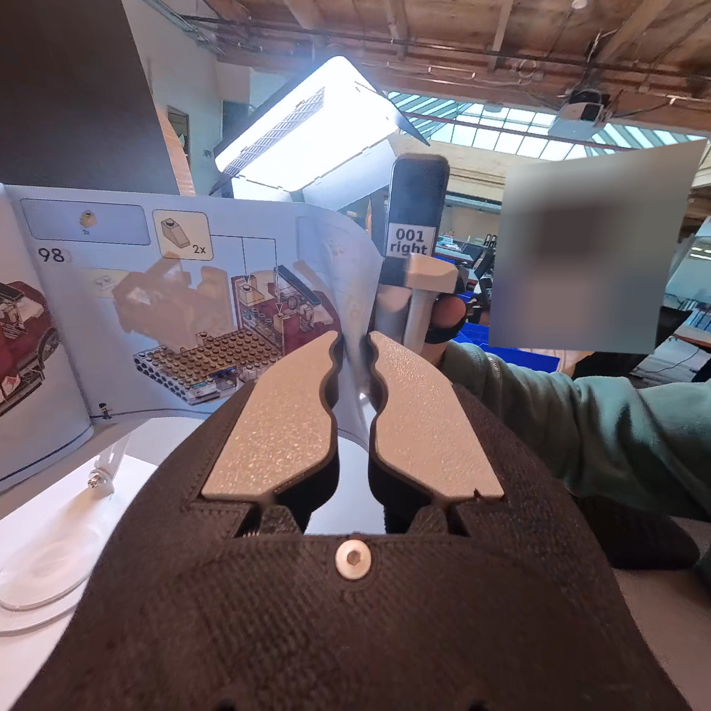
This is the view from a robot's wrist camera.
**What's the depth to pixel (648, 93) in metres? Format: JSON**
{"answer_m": 3.64}

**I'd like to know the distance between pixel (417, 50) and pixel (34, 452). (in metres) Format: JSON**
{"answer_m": 5.92}

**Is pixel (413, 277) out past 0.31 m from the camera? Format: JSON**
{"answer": false}

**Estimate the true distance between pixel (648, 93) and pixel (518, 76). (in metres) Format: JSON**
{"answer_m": 1.54}

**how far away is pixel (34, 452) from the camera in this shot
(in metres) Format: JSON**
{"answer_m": 0.14}

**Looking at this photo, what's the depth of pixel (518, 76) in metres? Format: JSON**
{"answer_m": 3.97}

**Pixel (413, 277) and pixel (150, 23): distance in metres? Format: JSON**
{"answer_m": 6.11}

